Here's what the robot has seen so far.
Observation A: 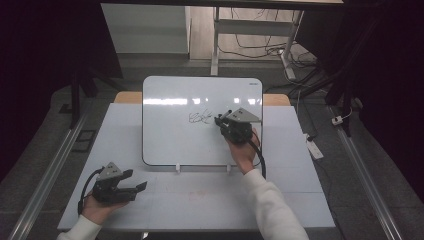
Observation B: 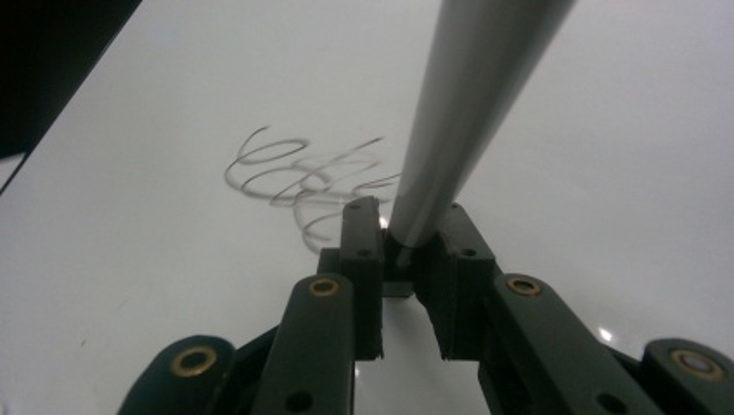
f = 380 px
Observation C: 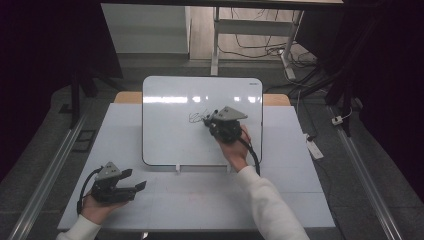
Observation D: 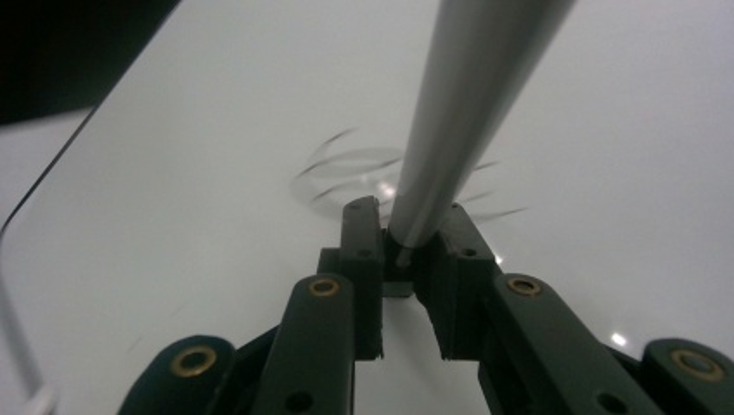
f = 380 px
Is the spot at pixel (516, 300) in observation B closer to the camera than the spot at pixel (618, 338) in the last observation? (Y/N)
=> Y.
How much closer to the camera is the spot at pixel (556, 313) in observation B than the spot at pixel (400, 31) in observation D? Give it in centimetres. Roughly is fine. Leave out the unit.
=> 9
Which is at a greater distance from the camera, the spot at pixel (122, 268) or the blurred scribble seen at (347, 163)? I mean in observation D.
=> spot at pixel (122, 268)
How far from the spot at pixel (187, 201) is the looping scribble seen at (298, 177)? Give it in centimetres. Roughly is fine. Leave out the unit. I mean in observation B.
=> 6
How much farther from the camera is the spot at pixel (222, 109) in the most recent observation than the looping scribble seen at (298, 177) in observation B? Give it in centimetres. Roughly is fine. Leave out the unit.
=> 3
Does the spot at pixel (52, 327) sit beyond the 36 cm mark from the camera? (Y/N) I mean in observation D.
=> N.
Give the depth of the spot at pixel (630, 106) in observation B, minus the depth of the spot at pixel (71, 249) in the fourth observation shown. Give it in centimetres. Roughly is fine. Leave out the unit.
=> -8
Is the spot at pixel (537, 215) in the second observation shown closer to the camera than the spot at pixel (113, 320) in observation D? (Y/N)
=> Y.
